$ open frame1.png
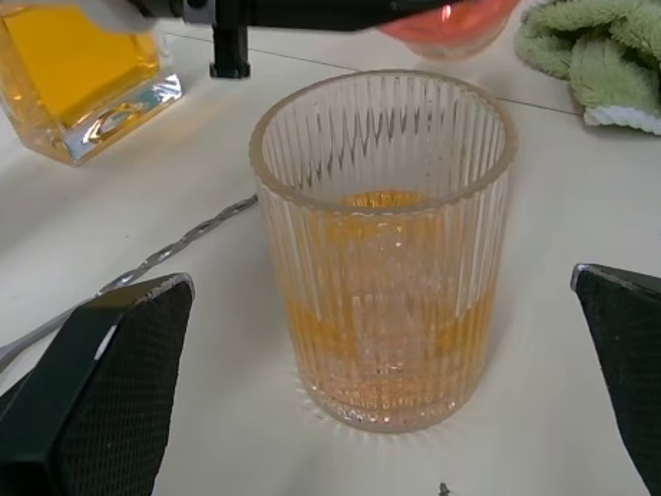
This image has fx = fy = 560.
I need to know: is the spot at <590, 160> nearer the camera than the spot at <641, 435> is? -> no
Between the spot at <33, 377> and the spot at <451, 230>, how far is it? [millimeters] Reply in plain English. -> Straight-line distance, the spot at <451, 230> to the spot at <33, 377>: 96 mm.
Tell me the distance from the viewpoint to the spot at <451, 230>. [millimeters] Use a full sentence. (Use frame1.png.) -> The estimated depth of the spot at <451, 230> from the camera is 134 mm.
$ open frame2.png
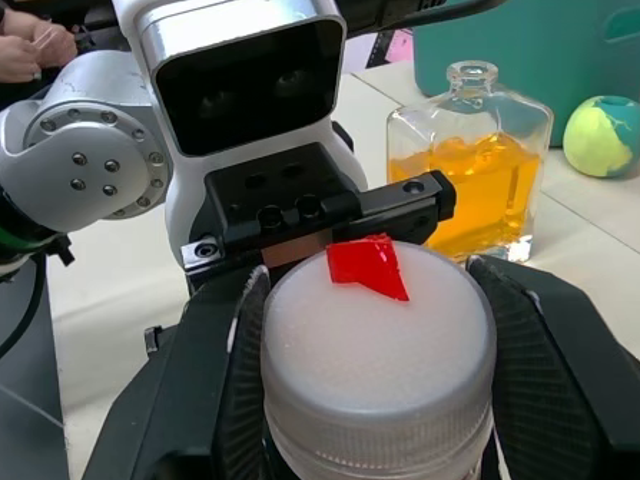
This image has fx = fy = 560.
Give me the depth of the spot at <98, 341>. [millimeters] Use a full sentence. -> From the viewpoint of this photo, the spot at <98, 341> is 357 mm away.
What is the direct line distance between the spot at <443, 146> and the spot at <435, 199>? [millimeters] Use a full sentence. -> Between the spot at <443, 146> and the spot at <435, 199>, the distance is 198 mm.
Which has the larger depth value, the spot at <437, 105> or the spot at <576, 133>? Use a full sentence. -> When the spot at <437, 105> and the spot at <576, 133> are compared by camera distance, the farther is the spot at <576, 133>.
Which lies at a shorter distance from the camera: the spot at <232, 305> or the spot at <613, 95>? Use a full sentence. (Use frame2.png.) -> Of the spot at <232, 305> and the spot at <613, 95>, the shallower in depth is the spot at <232, 305>.
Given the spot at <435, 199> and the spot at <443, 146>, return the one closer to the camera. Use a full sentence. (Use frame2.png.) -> Out of the spot at <435, 199> and the spot at <443, 146>, closest to the camera is the spot at <435, 199>.
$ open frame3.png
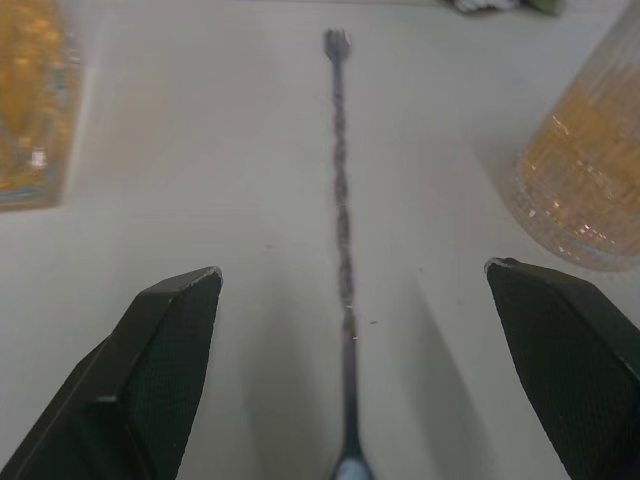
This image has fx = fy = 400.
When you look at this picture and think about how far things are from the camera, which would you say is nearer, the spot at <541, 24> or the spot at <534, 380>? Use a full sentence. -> Of the spot at <541, 24> and the spot at <534, 380>, the lower depth value goes to the spot at <534, 380>.
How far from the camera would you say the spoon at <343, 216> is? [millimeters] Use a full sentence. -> The photo places the spoon at <343, 216> at a depth of 154 mm.
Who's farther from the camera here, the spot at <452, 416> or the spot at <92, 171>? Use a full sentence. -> Of the spot at <452, 416> and the spot at <92, 171>, the camera is farther from the spot at <92, 171>.
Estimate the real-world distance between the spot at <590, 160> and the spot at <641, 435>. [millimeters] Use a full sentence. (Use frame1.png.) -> A string stretched from the spot at <590, 160> to the spot at <641, 435> would measure 225 mm.
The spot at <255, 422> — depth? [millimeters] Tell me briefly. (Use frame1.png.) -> The spot at <255, 422> sits 192 mm from the camera.
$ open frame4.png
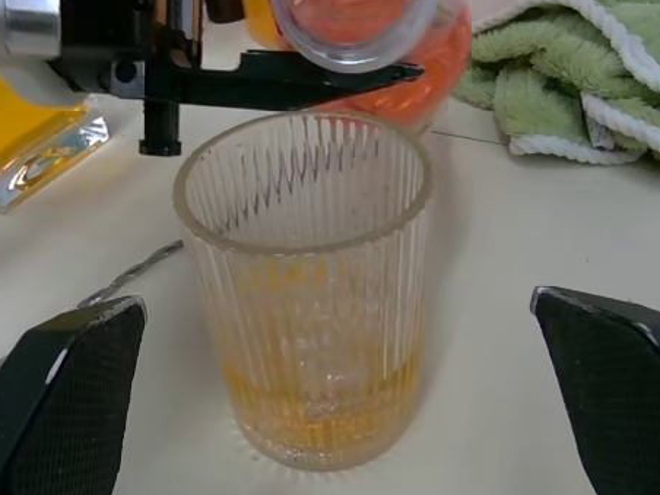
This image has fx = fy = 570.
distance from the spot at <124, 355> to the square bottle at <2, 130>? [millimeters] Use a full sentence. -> Measured point to point, the spot at <124, 355> and the square bottle at <2, 130> are 260 mm apart.
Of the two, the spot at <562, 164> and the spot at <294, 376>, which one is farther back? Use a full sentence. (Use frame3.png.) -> In terms of distance to the camera, between the spot at <562, 164> and the spot at <294, 376> the larger belongs to the spot at <562, 164>.
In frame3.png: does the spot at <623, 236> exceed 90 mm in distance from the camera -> yes
